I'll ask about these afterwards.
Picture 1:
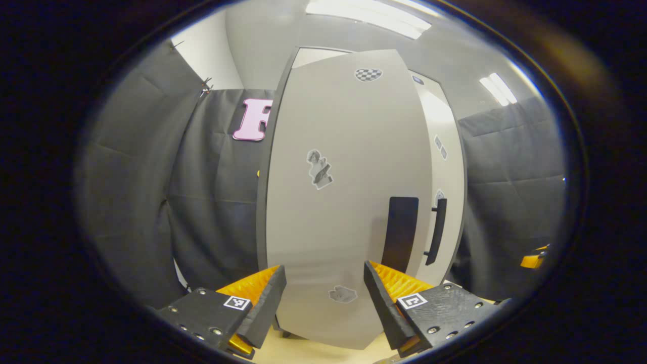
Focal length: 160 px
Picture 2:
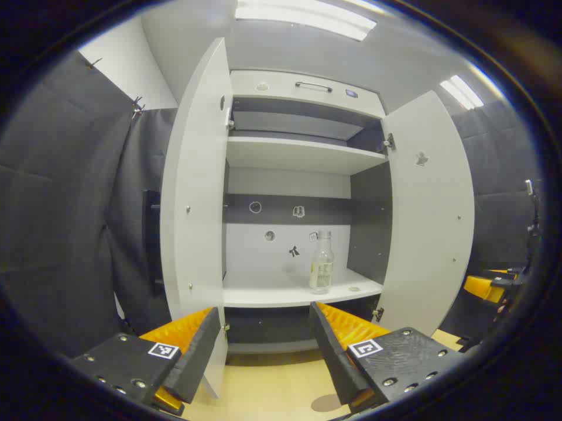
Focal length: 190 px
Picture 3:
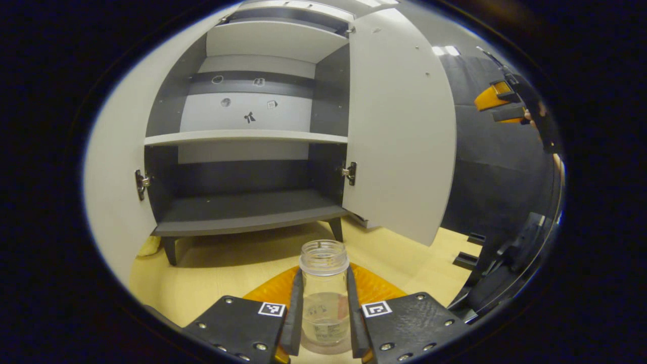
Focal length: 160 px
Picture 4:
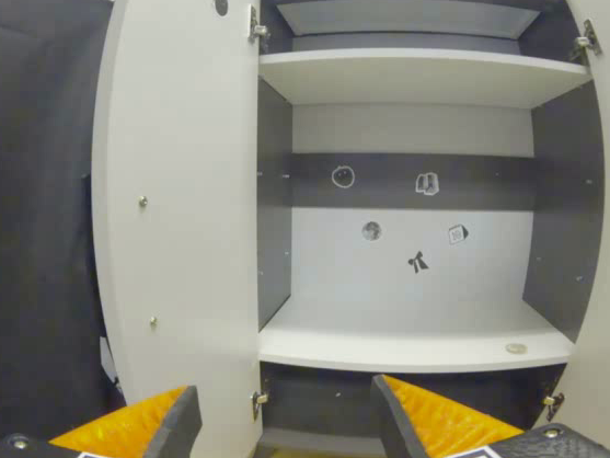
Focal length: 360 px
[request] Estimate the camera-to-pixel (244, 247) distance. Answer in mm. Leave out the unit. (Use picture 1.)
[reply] 707
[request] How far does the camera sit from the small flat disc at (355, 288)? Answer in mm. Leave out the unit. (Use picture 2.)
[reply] 520
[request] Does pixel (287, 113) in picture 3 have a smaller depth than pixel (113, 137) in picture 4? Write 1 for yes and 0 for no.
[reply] 0
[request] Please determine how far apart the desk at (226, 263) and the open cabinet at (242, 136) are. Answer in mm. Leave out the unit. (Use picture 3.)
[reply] 387
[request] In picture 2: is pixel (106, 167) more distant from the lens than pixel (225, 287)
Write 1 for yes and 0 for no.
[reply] 1
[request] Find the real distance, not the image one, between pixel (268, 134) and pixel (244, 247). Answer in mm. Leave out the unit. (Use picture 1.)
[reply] 691
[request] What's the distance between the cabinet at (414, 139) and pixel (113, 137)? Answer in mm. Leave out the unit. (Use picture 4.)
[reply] 596
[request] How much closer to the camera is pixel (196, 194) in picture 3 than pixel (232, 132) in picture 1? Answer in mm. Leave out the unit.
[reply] 347
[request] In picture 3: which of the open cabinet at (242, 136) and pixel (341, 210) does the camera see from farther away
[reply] pixel (341, 210)
